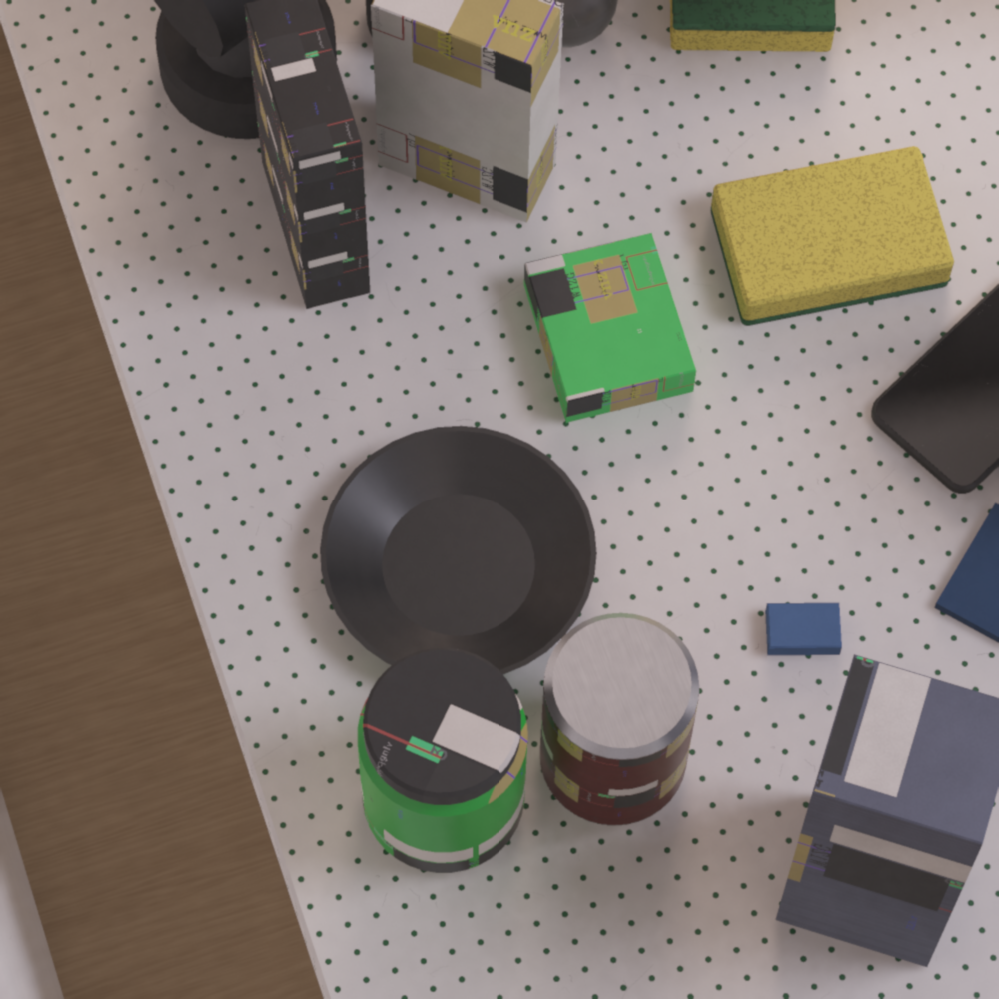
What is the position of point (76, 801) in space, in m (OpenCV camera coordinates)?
(-0.290, 0.207, 2.380)

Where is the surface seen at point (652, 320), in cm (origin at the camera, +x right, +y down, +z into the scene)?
(8.0, -9.4, 181.6)

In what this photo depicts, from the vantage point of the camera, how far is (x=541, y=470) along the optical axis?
1.791 meters

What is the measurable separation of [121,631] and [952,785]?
1009 mm

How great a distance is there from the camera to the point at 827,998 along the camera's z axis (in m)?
1.701

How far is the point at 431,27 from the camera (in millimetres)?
1725

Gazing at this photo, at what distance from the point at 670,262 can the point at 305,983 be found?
0.689 meters

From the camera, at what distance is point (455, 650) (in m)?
1.648

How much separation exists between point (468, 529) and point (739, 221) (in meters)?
0.222

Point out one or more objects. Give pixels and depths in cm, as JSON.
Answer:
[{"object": "box", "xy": [609, 327], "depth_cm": 181.4}]

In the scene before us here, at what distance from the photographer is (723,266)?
185.9cm

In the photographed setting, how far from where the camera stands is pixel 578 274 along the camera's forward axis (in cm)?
182.6

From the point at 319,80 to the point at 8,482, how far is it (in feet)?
2.713

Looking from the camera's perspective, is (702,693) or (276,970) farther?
(276,970)

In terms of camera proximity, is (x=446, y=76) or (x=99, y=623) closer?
(x=446, y=76)

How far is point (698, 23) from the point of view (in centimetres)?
188.6

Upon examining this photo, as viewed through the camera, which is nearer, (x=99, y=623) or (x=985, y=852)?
(x=985, y=852)

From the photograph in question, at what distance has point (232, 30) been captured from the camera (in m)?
1.779
